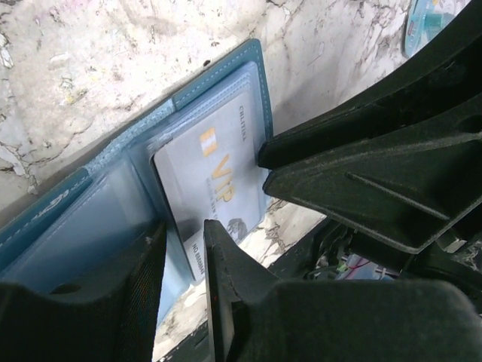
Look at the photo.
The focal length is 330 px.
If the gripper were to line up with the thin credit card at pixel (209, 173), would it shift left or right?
Right
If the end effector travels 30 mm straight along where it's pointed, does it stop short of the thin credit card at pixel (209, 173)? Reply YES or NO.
NO
